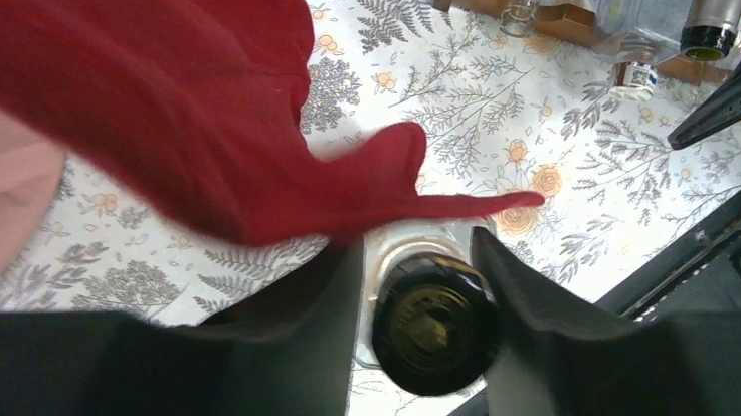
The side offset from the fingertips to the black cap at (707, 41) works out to 0.170 m to the right.
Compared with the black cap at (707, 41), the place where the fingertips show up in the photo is lower.
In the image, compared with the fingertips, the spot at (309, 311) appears lower.
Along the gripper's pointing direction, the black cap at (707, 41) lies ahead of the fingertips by 0.146 m.
